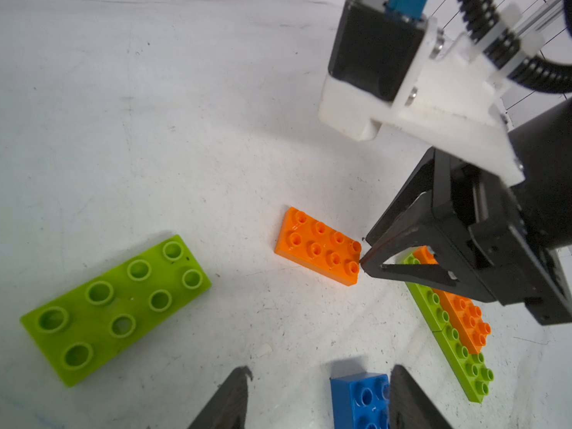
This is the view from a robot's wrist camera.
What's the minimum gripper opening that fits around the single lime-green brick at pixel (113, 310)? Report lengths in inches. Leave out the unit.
1.2
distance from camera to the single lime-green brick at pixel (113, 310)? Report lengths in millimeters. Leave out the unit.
110
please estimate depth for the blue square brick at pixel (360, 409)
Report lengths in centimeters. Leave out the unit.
14.6
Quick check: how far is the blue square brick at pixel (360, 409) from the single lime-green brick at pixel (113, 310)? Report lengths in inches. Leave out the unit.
5.3
